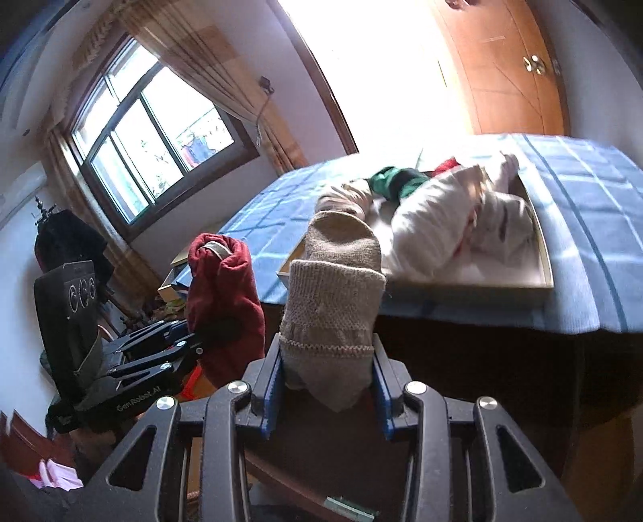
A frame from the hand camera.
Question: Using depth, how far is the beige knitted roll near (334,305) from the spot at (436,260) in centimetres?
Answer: 13.3 cm

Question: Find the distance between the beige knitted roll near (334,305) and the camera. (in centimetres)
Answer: 9.2 cm

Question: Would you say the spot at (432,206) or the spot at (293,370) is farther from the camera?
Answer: the spot at (432,206)

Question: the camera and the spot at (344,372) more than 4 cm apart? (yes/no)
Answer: yes

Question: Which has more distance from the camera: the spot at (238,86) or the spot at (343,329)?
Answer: the spot at (238,86)

